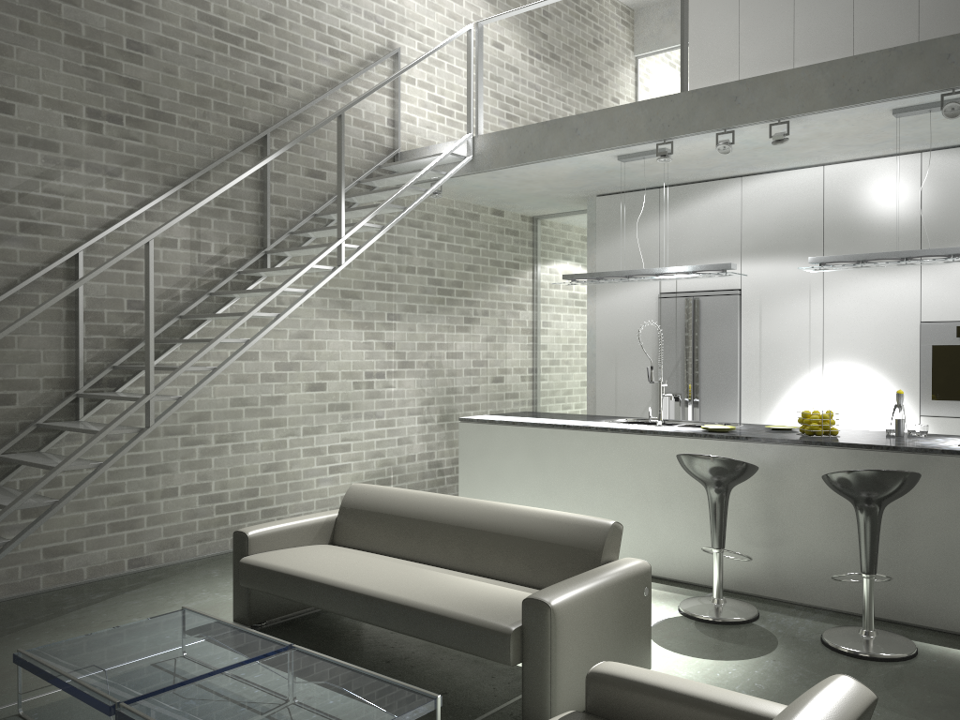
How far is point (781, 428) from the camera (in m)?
5.541
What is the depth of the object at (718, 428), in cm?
540.4
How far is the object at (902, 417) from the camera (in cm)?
508.4
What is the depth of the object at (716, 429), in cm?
540.4
